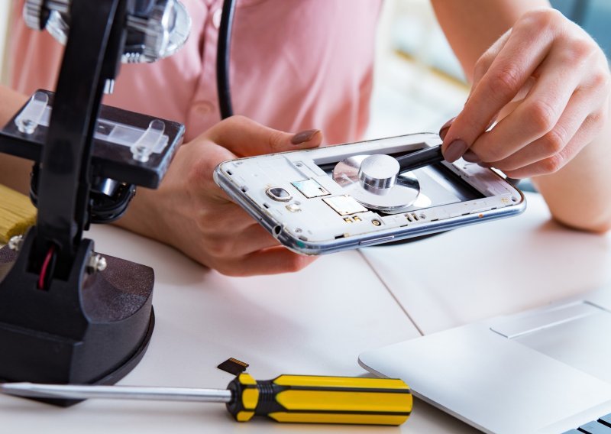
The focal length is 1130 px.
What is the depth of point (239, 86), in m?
0.823
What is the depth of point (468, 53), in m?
0.820
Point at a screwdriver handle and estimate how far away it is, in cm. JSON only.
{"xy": [321, 399], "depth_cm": 52.7}
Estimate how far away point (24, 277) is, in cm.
50.6
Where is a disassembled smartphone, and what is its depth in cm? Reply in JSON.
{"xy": [363, 195], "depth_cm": 57.9}
